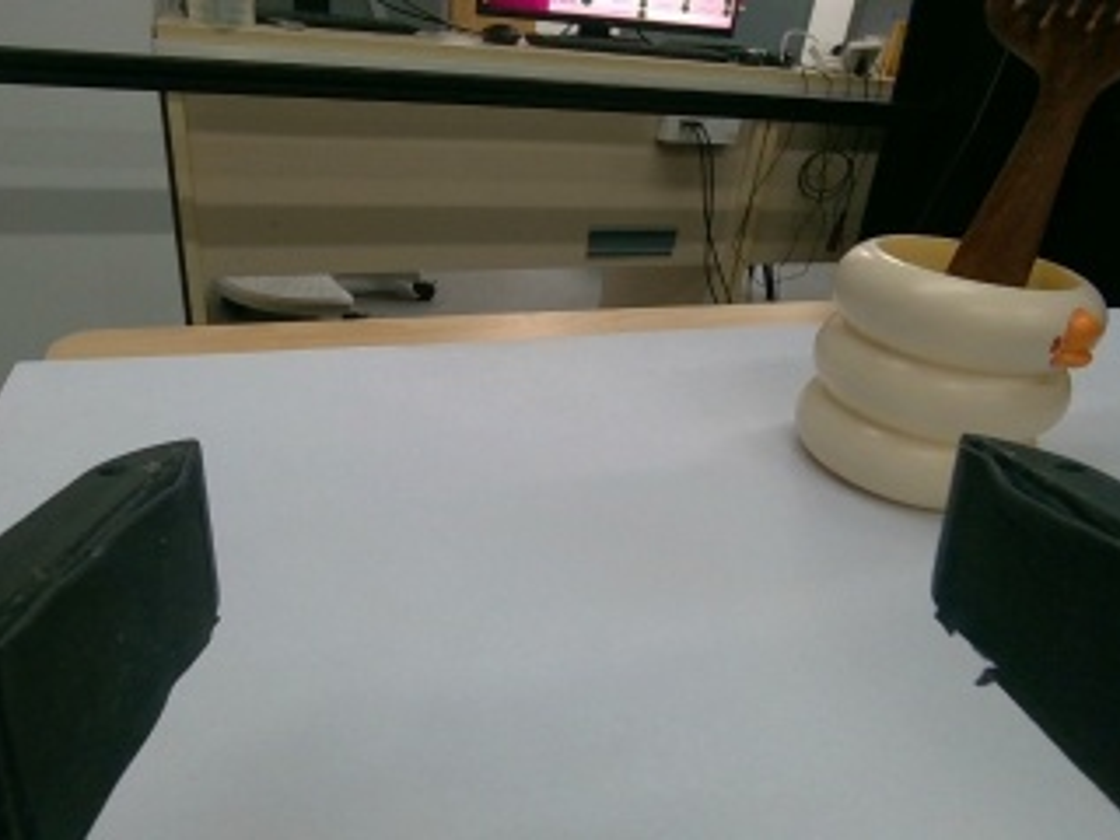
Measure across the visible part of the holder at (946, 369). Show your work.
True span ≈ 9.4 cm
Edges: (907, 502), (978, 279)
Span in the image = √((978 - 907)² + (502 - 279)²) = 234 px
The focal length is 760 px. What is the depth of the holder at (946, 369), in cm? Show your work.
Distance = focal length · true span / span in the image = 760 · 9.4 / 234 = 30.5 cm
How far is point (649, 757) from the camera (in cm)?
20.1
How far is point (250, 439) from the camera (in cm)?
32.9
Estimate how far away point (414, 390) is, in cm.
38.7
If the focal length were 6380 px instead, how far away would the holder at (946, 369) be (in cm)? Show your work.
Distance = focal length · true span / span in the image = 6380 · 9.4 / 234 = 256.3 cm
